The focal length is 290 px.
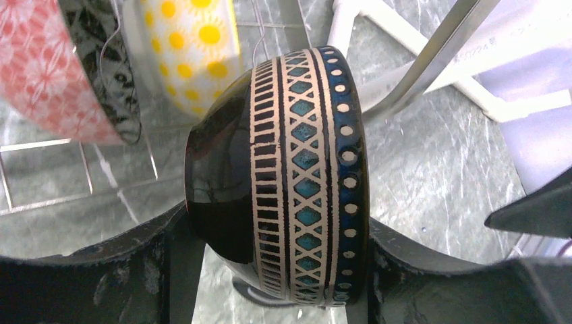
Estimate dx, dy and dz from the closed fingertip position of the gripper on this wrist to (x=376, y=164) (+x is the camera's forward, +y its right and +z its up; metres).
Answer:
(0.221, 0.121, 0.017)

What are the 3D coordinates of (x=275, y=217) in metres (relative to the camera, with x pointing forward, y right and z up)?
(0.087, -0.003, -0.016)

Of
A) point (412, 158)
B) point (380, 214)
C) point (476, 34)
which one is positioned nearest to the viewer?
point (476, 34)

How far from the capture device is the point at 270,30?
32.1 centimetres

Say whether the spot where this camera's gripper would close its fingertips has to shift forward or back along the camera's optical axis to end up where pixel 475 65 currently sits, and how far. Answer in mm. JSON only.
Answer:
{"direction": "forward", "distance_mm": 23}

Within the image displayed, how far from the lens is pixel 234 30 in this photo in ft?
0.450

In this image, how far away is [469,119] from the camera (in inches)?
19.46

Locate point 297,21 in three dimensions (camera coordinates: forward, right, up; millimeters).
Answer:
(342, 14, 168)

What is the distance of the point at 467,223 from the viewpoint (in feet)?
1.470

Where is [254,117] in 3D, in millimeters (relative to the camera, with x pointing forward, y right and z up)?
(93, -10, 15)

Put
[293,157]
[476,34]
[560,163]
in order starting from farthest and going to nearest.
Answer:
[560,163], [476,34], [293,157]

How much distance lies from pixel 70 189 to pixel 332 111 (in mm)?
219

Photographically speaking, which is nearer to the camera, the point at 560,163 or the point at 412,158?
the point at 412,158

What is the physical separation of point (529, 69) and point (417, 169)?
0.318 metres

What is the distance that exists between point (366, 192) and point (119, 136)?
123 mm

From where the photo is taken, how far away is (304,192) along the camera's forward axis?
83 millimetres

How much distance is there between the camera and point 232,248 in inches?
3.96

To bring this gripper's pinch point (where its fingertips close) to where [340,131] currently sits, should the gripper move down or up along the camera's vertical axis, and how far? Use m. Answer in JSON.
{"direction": "up", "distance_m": 0.027}

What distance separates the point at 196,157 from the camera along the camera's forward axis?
4.15 inches

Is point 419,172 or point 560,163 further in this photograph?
point 560,163

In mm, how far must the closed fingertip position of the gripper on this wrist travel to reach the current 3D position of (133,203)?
143

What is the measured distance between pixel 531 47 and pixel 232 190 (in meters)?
0.172

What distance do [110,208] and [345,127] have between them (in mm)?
213

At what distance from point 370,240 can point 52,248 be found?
0.742 feet

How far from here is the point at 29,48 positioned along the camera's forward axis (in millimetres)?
106

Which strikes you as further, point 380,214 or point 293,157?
point 380,214

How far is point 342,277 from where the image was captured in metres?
0.090
